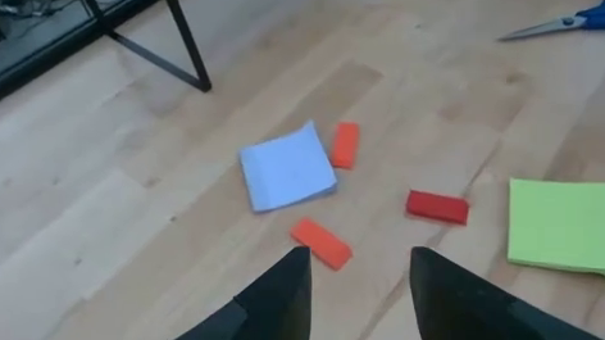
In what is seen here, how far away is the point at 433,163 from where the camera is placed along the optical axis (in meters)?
0.367

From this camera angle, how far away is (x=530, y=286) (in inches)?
11.33

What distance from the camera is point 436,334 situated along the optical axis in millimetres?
84

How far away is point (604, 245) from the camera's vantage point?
0.281 meters

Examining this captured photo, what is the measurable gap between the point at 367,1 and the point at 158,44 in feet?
0.877

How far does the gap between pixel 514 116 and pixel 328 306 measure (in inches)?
9.99

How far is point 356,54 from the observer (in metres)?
0.473

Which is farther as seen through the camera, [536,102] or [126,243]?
[536,102]

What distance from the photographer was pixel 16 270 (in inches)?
14.02

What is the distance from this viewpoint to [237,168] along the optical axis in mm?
393

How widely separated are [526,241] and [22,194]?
17.73 inches

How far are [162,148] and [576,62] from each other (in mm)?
435

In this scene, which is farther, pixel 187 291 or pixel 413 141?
pixel 413 141

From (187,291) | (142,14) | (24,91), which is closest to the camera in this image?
(187,291)

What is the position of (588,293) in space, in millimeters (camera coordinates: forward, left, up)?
(279, -205, -88)

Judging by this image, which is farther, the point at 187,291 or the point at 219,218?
the point at 219,218

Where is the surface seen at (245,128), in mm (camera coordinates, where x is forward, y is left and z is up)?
(424, 57, 41)

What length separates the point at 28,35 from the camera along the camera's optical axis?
87.93 inches

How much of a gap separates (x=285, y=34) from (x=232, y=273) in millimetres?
311

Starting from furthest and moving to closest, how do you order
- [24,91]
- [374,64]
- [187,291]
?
1. [24,91]
2. [374,64]
3. [187,291]

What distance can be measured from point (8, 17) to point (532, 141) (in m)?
2.800

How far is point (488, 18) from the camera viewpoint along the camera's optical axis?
1.591 feet

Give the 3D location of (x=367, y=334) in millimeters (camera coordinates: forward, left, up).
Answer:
(284, -46, -116)
